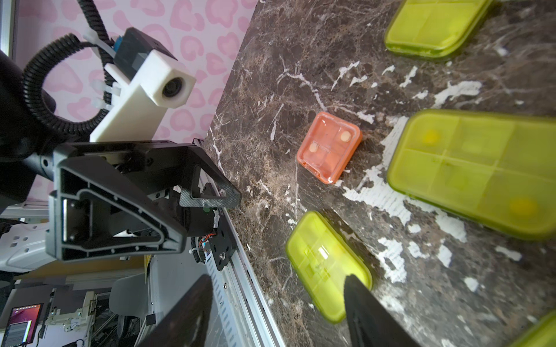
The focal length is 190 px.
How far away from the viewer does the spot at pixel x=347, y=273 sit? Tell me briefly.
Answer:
Maybe 18.7 cm.
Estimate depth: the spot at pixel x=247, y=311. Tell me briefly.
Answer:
Estimated at 31.8 cm.
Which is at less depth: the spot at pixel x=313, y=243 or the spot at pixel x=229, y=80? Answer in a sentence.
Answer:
I'd say the spot at pixel x=313, y=243.
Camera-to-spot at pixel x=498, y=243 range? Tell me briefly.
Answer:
About 13.6 cm from the camera.
